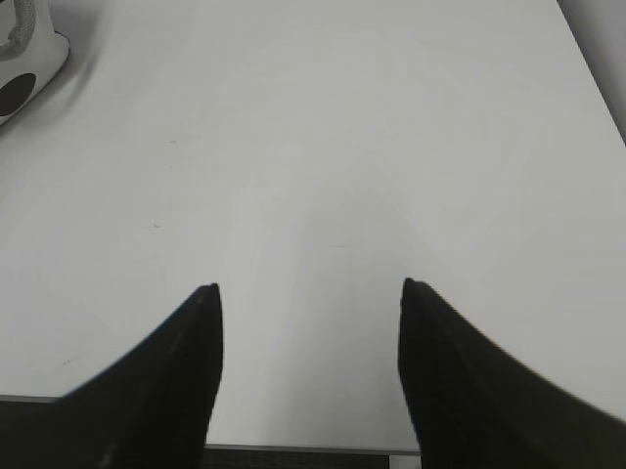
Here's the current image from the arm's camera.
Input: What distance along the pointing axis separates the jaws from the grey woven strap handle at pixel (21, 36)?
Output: 33.8 centimetres in the pointing direction.
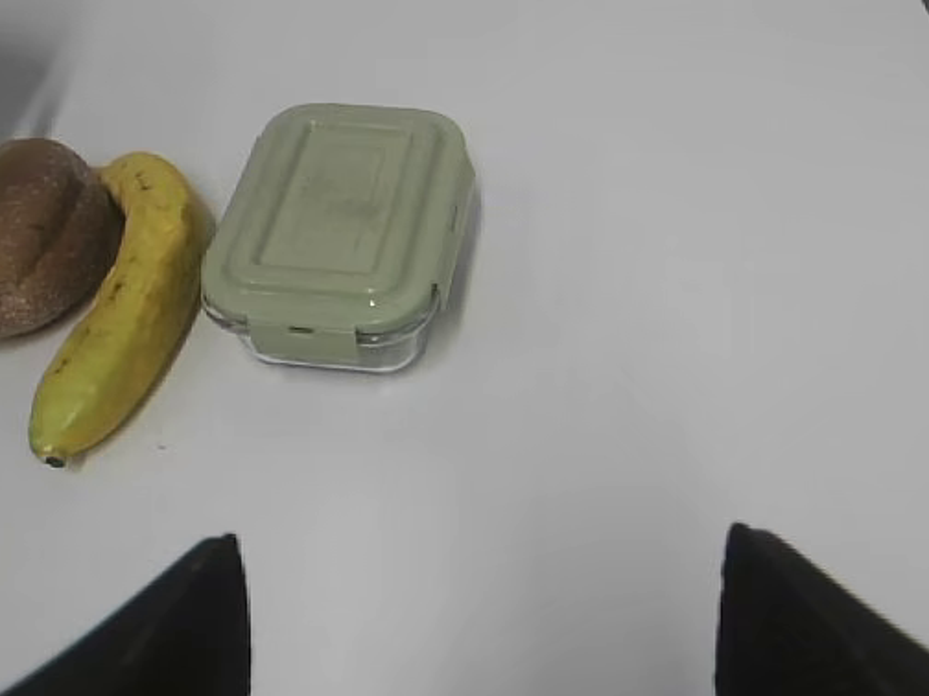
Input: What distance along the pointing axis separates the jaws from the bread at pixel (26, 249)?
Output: 31.2 centimetres in the pointing direction.
